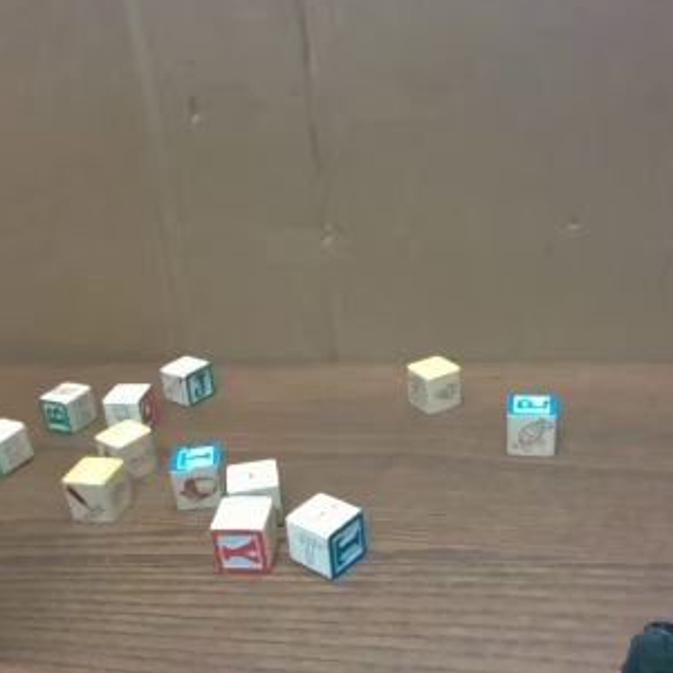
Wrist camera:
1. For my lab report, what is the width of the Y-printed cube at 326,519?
46 millimeters
